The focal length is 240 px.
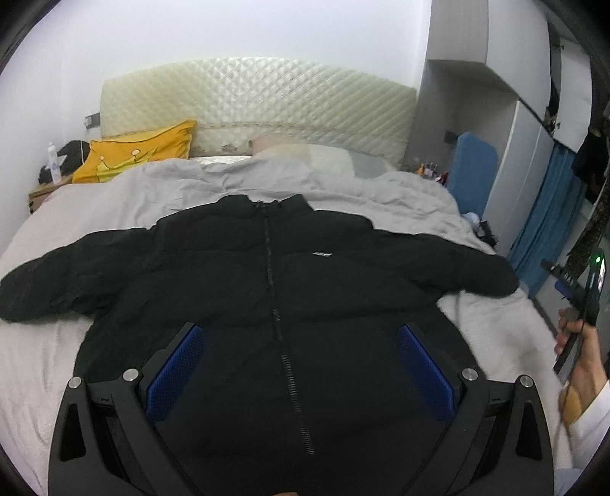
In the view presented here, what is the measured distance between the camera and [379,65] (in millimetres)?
940

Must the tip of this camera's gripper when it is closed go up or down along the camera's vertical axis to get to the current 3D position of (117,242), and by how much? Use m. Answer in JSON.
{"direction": "up", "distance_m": 0.059}

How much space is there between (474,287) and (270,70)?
1.197 m

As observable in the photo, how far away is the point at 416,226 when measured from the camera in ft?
2.104

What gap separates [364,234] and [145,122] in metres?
1.189

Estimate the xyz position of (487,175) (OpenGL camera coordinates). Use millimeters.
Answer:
(997, 426, -896)

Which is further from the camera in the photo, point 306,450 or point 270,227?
point 270,227

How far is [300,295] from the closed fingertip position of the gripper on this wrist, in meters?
0.218

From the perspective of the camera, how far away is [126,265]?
1.042 ft

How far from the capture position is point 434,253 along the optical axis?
17.31 inches

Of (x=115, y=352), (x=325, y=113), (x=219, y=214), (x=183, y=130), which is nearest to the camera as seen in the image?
(x=115, y=352)

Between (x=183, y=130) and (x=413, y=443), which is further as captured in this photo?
(x=183, y=130)

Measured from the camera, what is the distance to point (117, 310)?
0.261m

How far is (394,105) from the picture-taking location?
1.021 meters

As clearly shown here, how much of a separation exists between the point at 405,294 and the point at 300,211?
299mm

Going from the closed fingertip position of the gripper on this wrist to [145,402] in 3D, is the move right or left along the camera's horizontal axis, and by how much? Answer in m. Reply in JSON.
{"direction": "left", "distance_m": 0.053}

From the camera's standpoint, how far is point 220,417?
17.3cm

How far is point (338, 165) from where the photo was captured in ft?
2.886

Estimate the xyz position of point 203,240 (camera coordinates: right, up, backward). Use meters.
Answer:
(-0.178, 0.028, -0.408)

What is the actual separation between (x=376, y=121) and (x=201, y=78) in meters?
0.935

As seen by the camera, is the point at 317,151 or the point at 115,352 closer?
the point at 115,352

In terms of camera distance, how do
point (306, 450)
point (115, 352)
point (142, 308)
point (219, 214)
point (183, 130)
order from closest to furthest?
point (306, 450) < point (115, 352) < point (142, 308) < point (219, 214) < point (183, 130)

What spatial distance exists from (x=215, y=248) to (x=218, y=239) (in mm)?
22

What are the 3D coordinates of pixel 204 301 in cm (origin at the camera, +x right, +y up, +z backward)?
(-13.3, -6.4, -30.6)

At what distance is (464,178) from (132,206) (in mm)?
1323

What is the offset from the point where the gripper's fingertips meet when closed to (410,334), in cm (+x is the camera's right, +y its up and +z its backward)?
(5.2, -0.2, 3.2)

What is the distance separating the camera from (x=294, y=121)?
40.85 inches
